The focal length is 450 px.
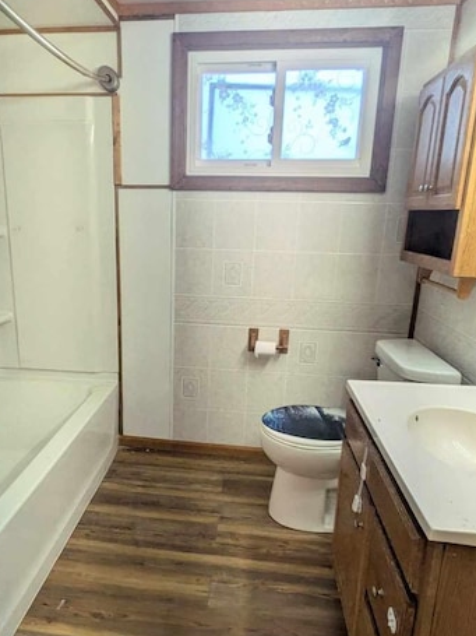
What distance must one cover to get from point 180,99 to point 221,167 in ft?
1.27

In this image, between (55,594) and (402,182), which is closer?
(55,594)

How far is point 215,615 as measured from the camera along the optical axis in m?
1.59

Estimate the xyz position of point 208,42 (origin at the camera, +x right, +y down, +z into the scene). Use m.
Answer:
(-0.16, -1.35, 2.26)

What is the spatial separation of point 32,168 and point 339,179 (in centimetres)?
164

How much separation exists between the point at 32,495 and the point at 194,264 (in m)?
1.41

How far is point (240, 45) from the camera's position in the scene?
7.41 ft

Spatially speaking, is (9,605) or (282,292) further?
(282,292)

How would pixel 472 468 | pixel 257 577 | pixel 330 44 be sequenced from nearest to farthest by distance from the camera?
pixel 472 468
pixel 257 577
pixel 330 44

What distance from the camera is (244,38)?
2.25m

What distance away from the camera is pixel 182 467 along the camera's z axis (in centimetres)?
252

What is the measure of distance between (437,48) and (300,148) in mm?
724

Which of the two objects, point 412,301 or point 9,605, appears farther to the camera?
point 412,301

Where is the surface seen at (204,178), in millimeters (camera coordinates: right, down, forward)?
(-194, -727, 2378)

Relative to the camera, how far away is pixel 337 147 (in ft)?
7.84

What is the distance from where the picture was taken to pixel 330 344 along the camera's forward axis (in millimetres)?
2548

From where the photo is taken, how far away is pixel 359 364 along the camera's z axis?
2.57 m

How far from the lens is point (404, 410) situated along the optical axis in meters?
1.42

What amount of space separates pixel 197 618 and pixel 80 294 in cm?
171

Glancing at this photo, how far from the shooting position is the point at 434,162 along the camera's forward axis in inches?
76.3

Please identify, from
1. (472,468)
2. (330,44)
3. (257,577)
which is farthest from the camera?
(330,44)

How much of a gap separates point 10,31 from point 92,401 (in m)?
1.97

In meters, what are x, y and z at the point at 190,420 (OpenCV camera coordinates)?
(-0.30, 0.61, 2.64)
